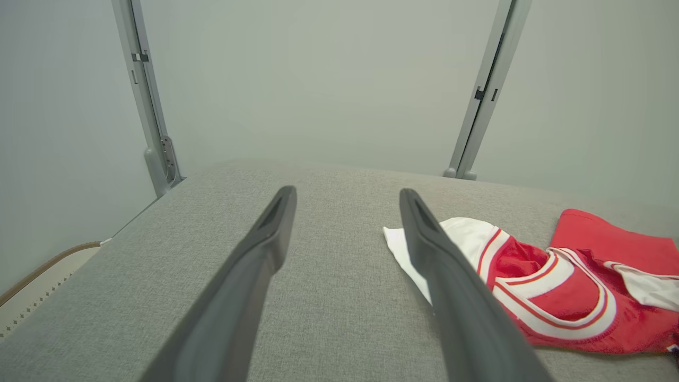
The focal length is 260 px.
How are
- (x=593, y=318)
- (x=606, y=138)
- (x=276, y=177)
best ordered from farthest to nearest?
1. (x=606, y=138)
2. (x=276, y=177)
3. (x=593, y=318)

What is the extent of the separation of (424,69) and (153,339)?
796 millimetres

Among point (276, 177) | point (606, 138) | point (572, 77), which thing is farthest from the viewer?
point (606, 138)

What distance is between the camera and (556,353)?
0.22 m

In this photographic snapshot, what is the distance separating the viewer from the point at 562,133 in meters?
0.77

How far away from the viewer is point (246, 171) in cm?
46.3

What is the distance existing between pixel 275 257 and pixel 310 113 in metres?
0.78

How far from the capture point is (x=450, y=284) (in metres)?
0.07

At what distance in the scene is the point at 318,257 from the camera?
289 mm

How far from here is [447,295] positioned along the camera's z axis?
6.7cm

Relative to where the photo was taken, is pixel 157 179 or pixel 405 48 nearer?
pixel 405 48

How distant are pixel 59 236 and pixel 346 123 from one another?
2.459ft

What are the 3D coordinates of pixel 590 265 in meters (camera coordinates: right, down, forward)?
(0.286, 0.094, 0.283)

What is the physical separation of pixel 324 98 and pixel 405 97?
0.24 metres

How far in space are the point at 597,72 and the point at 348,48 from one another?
0.69 m

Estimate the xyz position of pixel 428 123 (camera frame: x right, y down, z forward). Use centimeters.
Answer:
(27.6, -18.3, 80.3)

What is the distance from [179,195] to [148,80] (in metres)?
0.64

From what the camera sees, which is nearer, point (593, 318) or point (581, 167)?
point (593, 318)

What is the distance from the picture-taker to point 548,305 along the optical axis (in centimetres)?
22.0

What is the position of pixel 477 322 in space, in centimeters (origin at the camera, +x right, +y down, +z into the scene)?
(3.1, 3.2, 5.8)

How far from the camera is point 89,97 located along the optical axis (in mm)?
562

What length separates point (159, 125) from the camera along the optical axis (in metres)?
0.88

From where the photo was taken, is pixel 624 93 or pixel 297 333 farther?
pixel 624 93
